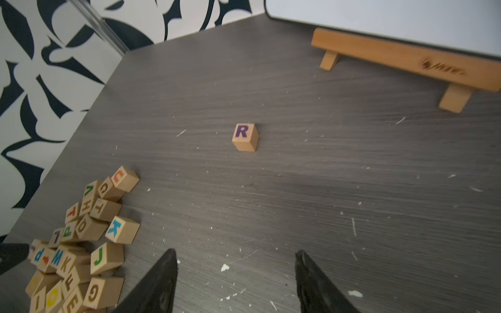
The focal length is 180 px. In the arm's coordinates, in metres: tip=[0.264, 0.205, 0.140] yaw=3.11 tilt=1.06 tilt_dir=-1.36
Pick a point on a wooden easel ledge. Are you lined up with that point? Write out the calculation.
Wooden easel ledge: at (428, 64)
Spot straight below the gripper: (287, 266)
Gap right in the picture ≈ 0.174 m
Gap up in the picture ≈ 0.163 m
Picture right, in the arm's axes = (cos(yaw), sin(yaw)) = (cos(3.11), sin(3.11)) = (-1.000, 0.032)
Picture up, in the arm's axes = (-sin(yaw), cos(yaw)) = (-0.032, -1.000)
Move = gap right × picture right + gap up × picture up = 0.174 × (-1.000, 0.032) + 0.163 × (-0.032, -1.000) = (-0.179, -0.157) m
Goal = tip + move = (0.264, 0.205) + (-0.179, -0.157) = (0.085, 0.048) m
Distance to move = √((-0.179)² + (-0.157)²) = 0.238 m
Lined up (within 0.02 m)? 0.238 ≥ 0.02, so no
